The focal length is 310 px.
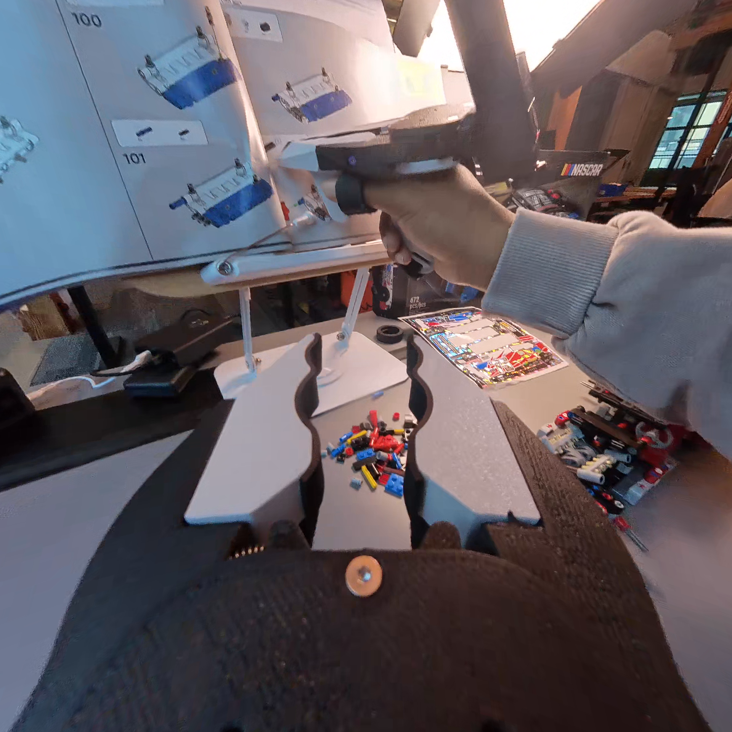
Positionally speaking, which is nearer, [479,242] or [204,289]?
[479,242]

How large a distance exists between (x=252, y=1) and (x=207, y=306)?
7.939 ft

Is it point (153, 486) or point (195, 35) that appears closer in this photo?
point (153, 486)

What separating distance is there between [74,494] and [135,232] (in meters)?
0.219

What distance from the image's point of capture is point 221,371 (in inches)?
15.91

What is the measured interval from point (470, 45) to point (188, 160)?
0.621 ft

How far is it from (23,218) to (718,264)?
0.380m

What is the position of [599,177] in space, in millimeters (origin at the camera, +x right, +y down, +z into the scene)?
(418, -339, 550)

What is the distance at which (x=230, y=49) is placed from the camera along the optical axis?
22.8 centimetres

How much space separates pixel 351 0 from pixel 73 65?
0.911 ft

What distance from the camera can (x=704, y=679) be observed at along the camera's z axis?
16.6cm

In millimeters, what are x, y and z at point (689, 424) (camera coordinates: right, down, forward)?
(189, 34, 179)

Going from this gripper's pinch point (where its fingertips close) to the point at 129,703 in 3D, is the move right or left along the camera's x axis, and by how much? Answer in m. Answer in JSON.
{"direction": "left", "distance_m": 0.029}

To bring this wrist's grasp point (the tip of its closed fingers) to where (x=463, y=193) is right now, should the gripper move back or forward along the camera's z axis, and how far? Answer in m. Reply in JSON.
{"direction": "forward", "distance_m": 0.046}

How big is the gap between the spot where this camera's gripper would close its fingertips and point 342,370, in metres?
0.254

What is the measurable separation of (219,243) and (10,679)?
27.9 cm

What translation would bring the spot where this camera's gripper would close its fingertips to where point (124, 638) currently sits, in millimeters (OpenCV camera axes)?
(-36, 56, -106)

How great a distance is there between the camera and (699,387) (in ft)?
0.524

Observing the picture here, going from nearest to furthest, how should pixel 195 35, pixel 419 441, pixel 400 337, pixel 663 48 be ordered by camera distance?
1. pixel 419 441
2. pixel 195 35
3. pixel 400 337
4. pixel 663 48

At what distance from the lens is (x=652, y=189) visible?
321.0 centimetres

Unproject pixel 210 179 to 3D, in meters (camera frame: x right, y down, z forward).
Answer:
(-0.114, -0.137, 0.225)

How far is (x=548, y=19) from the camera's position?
0.416 meters

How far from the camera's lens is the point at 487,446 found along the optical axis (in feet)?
0.258

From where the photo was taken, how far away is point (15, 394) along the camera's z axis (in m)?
0.313

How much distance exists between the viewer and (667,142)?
4.706m

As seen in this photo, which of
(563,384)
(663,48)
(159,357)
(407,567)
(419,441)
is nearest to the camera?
(407,567)
